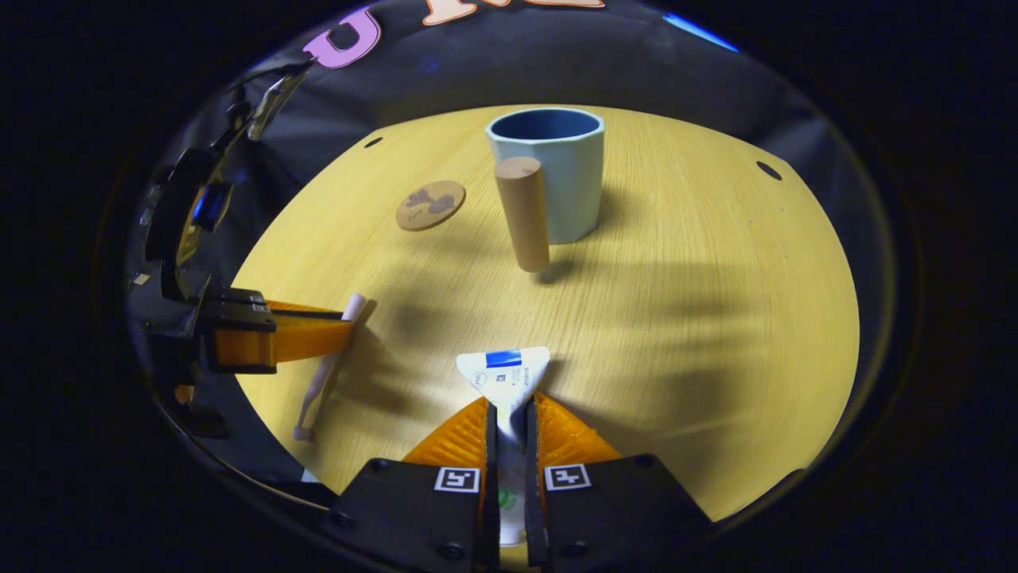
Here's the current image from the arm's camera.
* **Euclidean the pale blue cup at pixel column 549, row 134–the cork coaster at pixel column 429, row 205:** 16 centimeters
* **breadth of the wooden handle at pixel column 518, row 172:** 2 centimeters
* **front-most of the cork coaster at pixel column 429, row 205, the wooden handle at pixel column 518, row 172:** The wooden handle
